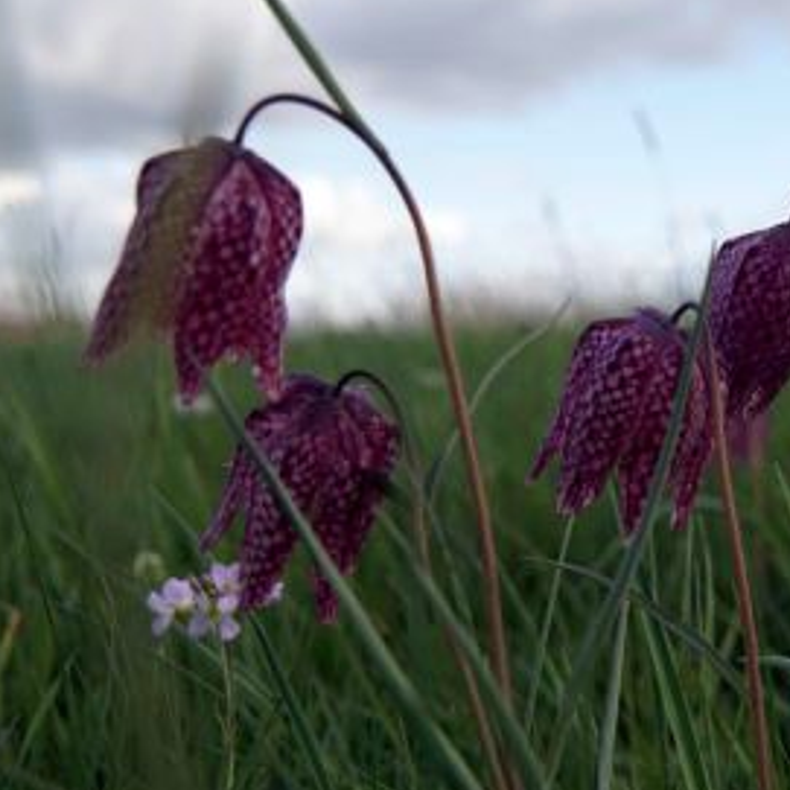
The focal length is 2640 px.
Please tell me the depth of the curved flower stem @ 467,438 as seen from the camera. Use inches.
15.1 inches from the camera.
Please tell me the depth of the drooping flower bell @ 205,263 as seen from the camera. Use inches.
16.4 inches from the camera.
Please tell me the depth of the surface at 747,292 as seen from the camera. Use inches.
18.4 inches from the camera.
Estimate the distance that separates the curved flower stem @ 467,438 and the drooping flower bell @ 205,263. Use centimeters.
Looks like 6.1 centimeters.
